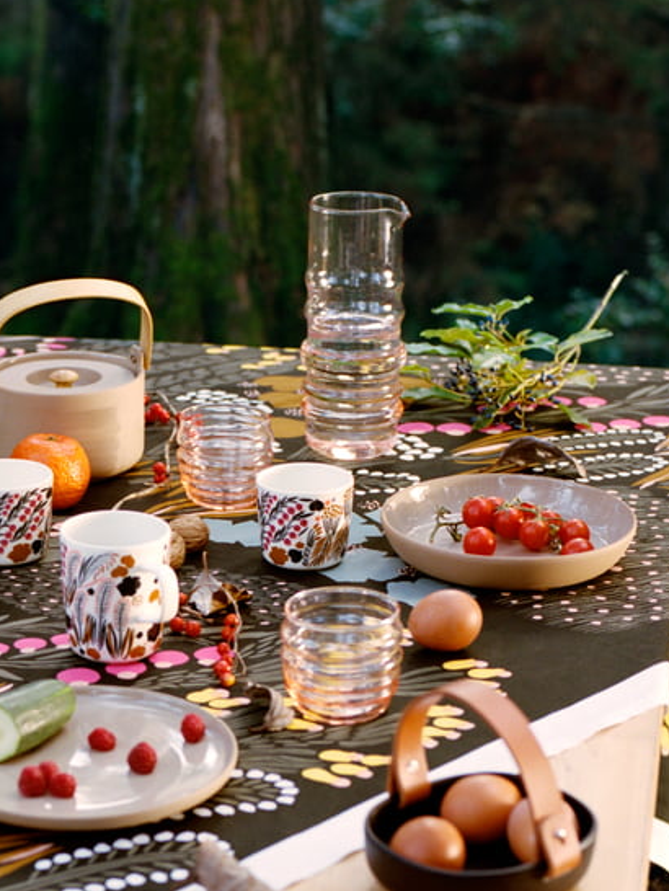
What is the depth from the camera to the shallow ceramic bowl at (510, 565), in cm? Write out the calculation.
Opposite edges: (381, 529), (637, 529)
Physical size across the line of sight ~ 34.5 cm
Size in the image = 637 - 381 = 256 px
Focal length ~ 1650 px
Depth = focal length * physical size / size in the image = 1650 * 34.5 / 256 = 222.4 cm
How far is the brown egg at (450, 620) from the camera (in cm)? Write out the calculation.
Opposite edges: (407, 620), (483, 620)
Physical size across the line of sight ~ 8.7 cm
Size in the image = 483 - 407 = 76 px
Depth = focal length * physical size / size in the image = 1650 * 8.7 / 76 = 188.9 cm
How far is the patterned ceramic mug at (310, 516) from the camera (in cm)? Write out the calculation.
Opposite edges: (304, 462), (304, 571)
Physical size across the line of sight ~ 14.0 cm
Size in the image = 571 - 462 = 109 px
Depth = focal length * physical size / size in the image = 1650 * 14.0 / 109 = 211.9 cm
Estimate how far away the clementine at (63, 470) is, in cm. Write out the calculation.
Opposite edges: (25, 437), (77, 505)
Physical size across the line of sight ~ 12.2 cm
Size in the image = sqrt((77 - 25)**2 + (505 - 437)**2) = 86 px
Depth = focal length * physical size / size in the image = 1650 * 12.2 / 86 = 234.1 cm
